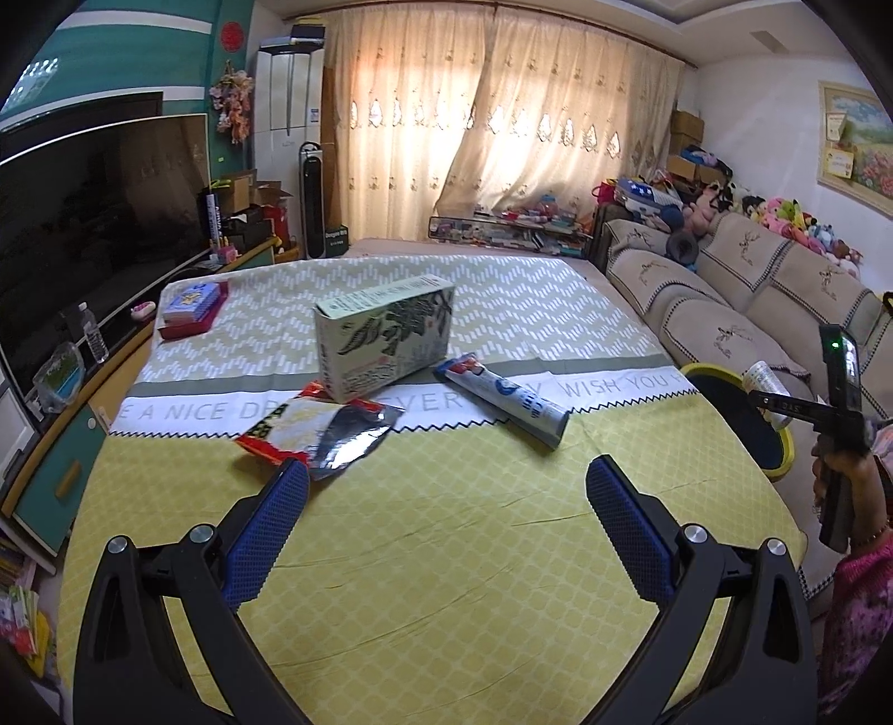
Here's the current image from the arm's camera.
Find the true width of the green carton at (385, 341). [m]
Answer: ~0.078 metres.
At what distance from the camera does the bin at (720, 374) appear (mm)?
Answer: ~422 millimetres.
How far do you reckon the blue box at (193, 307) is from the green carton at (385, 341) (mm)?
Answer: ~261 millimetres.
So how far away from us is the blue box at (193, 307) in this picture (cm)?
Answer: ~31.7 centimetres.
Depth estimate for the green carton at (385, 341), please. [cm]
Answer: ~25.0 centimetres.
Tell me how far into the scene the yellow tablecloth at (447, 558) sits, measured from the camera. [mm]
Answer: ~167 millimetres.
